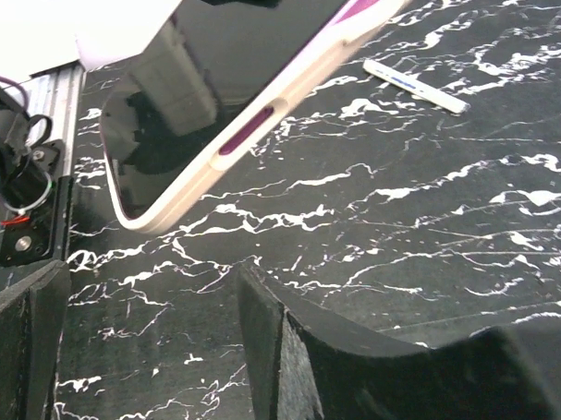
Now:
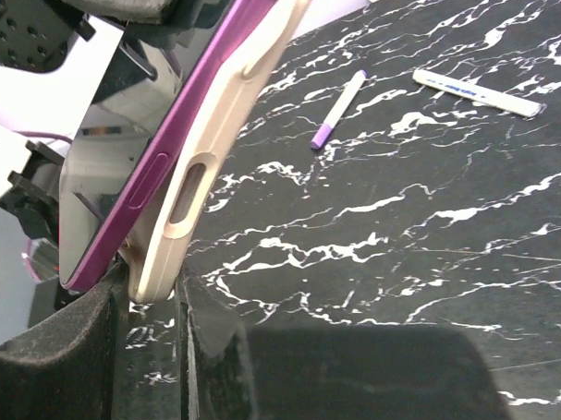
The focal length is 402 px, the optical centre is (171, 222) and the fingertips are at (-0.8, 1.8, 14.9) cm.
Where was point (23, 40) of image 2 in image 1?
out of view
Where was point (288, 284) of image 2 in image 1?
[242, 248]
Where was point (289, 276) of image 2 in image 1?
[243, 240]
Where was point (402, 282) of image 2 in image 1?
[344, 249]
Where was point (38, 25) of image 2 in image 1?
out of view
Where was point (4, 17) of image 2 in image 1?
out of view
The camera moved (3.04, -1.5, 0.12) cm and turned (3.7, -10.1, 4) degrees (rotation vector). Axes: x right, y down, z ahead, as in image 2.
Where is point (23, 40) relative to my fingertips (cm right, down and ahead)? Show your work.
Same point in image 1: out of view, so can't triangulate
Estimated depth ~ 25.7 cm
Right of the camera ~ -9.6 cm
Down from the camera ~ -11.8 cm
Offset = (right, down, depth) - fingertips = (-9.6, -11.8, 25.7) - (-0.8, 1.8, 14.9) = (-8.8, -13.6, 10.8) cm
Between the fingers? no
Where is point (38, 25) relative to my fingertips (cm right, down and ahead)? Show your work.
Same point in image 1: out of view, so can't triangulate
Estimated depth ~ 24.7 cm
Right of the camera ~ -8.3 cm
Down from the camera ~ -12.2 cm
Offset = (right, down, depth) - fingertips = (-8.3, -12.2, 24.7) - (-0.8, 1.8, 14.9) = (-7.5, -14.0, 9.8) cm
Between the fingers? no
